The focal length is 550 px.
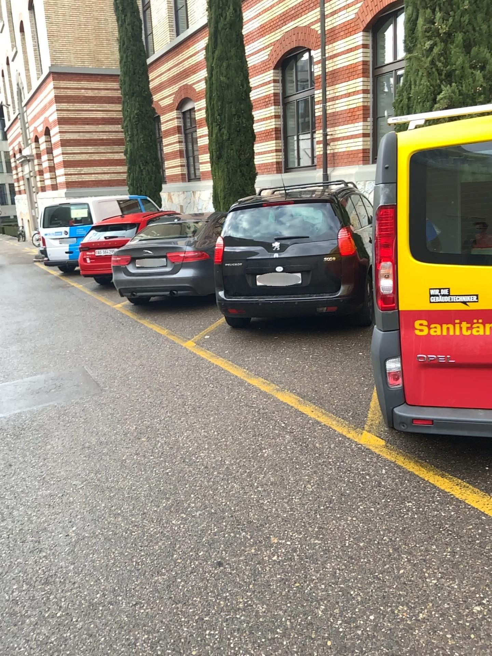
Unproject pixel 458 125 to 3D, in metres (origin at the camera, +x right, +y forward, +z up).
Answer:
(1.10, 2.81, 1.00)

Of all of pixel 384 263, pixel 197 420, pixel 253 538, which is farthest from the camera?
pixel 197 420

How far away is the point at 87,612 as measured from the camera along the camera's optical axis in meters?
2.22

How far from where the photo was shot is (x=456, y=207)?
8.90ft

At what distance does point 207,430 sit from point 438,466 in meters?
1.56

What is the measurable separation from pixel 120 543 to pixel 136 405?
179cm

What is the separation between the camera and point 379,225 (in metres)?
2.92

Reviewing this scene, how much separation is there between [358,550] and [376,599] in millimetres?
295

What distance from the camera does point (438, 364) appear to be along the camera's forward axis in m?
2.91

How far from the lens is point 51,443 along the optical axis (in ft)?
12.5

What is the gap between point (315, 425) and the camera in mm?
3777

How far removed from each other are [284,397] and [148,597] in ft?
7.33

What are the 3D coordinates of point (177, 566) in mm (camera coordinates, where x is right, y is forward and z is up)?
(-306, 2449, -1103)

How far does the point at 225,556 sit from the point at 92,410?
2.17 metres

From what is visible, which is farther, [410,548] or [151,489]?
[151,489]

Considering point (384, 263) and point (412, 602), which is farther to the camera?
point (384, 263)

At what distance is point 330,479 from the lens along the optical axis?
3051mm

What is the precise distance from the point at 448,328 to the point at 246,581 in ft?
5.23

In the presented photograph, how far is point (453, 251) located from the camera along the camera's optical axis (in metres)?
2.77

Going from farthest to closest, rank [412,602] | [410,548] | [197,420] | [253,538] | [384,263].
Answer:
[197,420] → [384,263] → [253,538] → [410,548] → [412,602]

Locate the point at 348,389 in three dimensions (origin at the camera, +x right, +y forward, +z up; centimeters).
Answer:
(83, 437, -55)

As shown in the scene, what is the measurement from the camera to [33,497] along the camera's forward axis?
123 inches

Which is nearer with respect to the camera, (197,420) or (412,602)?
(412,602)
